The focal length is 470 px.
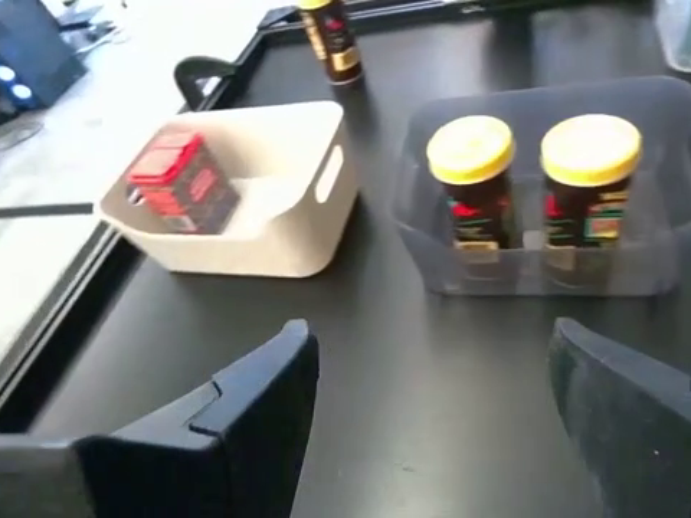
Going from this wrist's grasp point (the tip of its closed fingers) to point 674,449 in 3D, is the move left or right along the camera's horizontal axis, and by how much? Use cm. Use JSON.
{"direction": "right", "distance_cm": 2.6}

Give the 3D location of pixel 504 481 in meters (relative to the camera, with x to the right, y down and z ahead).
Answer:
(0.090, 0.125, 0.252)

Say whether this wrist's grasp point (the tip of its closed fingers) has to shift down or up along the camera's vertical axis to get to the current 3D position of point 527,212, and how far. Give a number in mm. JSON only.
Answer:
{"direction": "up", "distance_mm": 58}

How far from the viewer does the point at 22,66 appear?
11.036 ft

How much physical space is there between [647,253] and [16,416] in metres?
0.48

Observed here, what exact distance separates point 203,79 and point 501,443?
25.02 inches

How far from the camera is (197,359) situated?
379 millimetres

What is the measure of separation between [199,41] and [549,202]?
3795 mm

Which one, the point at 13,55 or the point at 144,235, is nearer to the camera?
the point at 144,235

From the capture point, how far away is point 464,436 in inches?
10.84

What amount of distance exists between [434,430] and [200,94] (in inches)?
23.51

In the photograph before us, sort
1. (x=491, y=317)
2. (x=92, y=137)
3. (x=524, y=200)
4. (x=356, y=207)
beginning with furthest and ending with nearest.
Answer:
(x=92, y=137) → (x=356, y=207) → (x=524, y=200) → (x=491, y=317)

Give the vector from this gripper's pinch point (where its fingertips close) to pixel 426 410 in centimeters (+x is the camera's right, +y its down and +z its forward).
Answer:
(3.2, 7.7, 18.6)

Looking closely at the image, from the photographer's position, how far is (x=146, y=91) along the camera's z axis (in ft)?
10.54

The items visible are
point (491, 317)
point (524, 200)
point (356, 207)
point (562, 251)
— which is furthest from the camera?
point (356, 207)

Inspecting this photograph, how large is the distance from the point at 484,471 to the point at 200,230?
12.72 inches

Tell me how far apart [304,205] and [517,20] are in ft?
1.41

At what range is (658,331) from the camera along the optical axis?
0.28 m

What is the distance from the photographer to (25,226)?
2.52 m

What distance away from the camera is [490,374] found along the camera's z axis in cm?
29.5

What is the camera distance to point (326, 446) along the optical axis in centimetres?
30.0

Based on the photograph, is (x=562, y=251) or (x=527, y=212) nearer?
(x=562, y=251)

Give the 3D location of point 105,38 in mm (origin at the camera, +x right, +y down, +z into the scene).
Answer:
(-1990, -1846, 4079)

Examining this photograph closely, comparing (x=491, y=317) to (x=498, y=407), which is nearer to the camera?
(x=498, y=407)

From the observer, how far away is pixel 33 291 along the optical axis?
2140 millimetres

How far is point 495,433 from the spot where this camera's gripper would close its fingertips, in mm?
196

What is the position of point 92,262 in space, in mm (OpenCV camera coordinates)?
(-243, 4, 473)
